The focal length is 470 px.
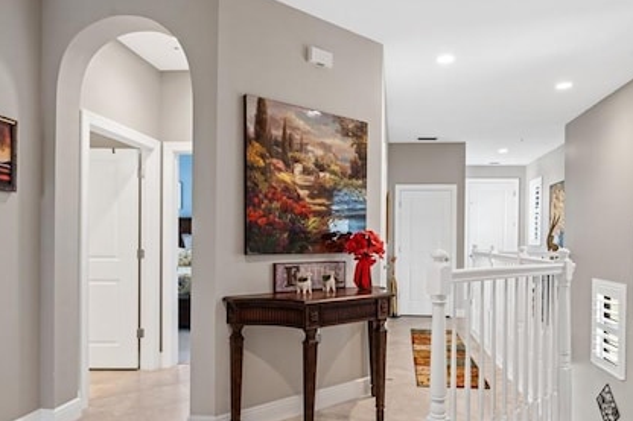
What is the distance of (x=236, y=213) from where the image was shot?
9.48 feet

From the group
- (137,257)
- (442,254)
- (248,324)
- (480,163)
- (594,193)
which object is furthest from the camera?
(480,163)

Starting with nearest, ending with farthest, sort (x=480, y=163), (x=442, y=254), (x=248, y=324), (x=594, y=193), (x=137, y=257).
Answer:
(x=442, y=254) < (x=248, y=324) < (x=137, y=257) < (x=594, y=193) < (x=480, y=163)

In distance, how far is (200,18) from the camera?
114 inches

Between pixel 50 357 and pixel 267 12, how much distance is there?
247 cm

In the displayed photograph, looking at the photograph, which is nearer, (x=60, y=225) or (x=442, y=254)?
(x=442, y=254)

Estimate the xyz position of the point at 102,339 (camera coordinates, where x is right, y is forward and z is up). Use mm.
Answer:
(-1846, 4231, -1138)

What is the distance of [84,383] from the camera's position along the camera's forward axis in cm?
333

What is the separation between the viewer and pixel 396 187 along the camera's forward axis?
7.59 meters

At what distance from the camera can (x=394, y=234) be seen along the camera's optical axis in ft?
24.6

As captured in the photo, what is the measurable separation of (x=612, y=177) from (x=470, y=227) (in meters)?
4.80

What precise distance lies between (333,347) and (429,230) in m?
4.62

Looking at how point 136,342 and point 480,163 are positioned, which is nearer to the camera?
point 136,342

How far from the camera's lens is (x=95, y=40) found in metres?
3.14

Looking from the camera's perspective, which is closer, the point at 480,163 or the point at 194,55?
the point at 194,55

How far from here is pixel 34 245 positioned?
293cm

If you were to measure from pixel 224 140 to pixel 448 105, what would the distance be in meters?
3.39

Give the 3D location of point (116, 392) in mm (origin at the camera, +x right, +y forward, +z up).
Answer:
(-1485, 3595, -1375)

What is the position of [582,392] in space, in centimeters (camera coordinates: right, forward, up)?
(296, 489, -203)

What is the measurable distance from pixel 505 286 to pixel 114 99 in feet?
10.1

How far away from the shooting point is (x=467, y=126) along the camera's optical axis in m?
6.46

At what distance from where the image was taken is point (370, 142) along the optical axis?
359 centimetres

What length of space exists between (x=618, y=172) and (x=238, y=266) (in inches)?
154
